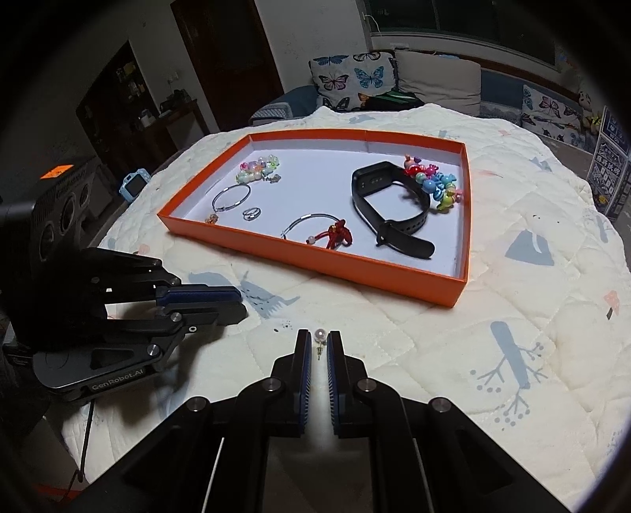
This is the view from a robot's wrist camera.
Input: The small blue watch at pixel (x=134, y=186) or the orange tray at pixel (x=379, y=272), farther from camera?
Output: the small blue watch
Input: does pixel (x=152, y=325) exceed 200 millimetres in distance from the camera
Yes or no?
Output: no
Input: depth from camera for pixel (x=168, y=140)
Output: roughly 231.0 centimetres
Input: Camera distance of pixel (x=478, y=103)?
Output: roughly 107.4 centimetres
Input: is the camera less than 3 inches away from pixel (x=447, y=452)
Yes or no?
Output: yes
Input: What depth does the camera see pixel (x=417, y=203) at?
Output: roughly 19.2 centimetres
